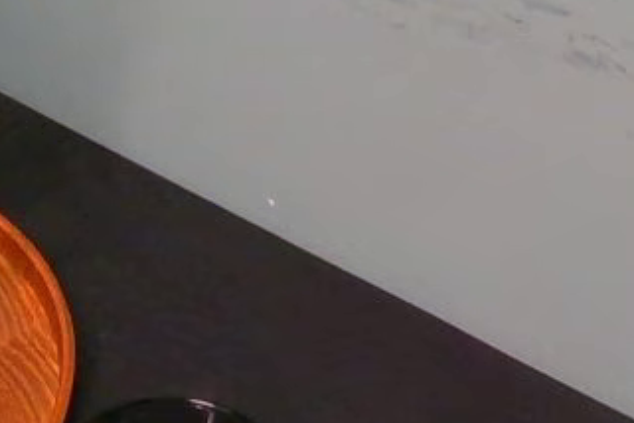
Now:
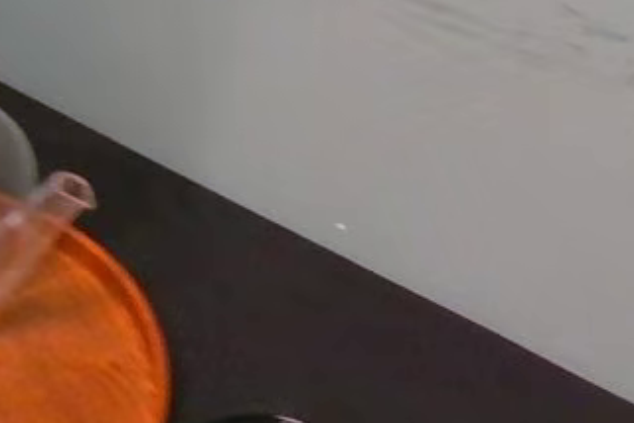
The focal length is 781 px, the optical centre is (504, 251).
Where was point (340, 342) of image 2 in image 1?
[266, 322]
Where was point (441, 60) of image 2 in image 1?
[376, 30]
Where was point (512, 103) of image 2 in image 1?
[449, 77]
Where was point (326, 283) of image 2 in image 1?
[253, 261]
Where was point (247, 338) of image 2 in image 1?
[165, 317]
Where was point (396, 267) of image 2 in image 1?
[327, 245]
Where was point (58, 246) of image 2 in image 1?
out of view
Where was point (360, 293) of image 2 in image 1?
[288, 271]
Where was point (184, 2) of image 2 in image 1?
out of view
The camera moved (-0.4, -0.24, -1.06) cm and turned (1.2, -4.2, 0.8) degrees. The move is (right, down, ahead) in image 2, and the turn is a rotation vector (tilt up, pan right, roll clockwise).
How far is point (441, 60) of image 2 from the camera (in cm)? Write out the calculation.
In image 1: (376, 30)
Lens distortion: small
Corrected for the turn = (376, 30) rotated by (-1.2, 4.2, -0.8) degrees = (432, 51)
Disparity in x = 432 - 441 = -9 px, too small to triangulate
Estimated depth ~ 42.9 cm
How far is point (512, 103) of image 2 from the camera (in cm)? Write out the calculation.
In image 1: (449, 77)
Lens distortion: small
Corrected for the turn = (449, 77) rotated by (-1.2, 4.2, -0.8) degrees = (504, 95)
Disparity in x = 504 - 512 = -8 px, too small to triangulate
Estimated depth ~ 42.3 cm
